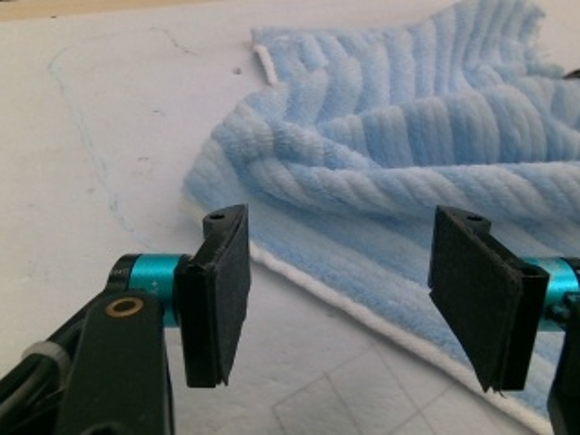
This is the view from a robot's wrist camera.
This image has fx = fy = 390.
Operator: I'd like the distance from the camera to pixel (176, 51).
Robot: 24.0 centimeters
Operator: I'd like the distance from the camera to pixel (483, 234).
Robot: 8.1 centimeters
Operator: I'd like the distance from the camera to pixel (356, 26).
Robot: 29.6 centimeters
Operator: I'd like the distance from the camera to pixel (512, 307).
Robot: 6.7 centimeters
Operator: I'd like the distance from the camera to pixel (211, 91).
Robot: 21.8 centimeters
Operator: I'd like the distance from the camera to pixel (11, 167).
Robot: 16.6 centimeters
